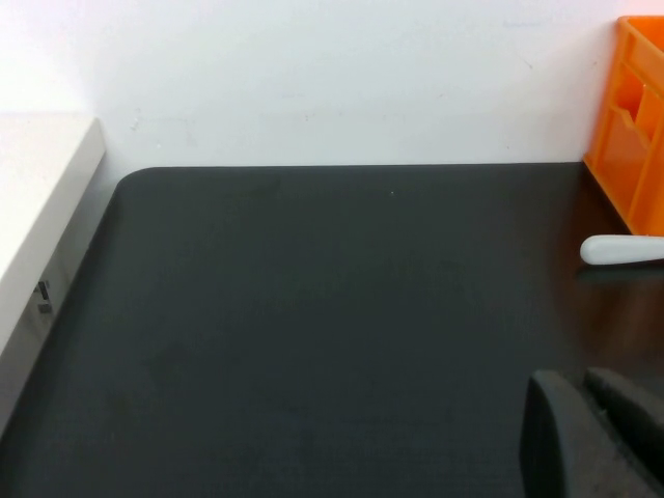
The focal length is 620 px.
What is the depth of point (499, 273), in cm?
44.7
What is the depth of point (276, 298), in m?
0.427
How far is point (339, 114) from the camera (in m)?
0.544
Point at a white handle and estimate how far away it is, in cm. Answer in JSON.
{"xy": [600, 249], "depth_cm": 44.7}
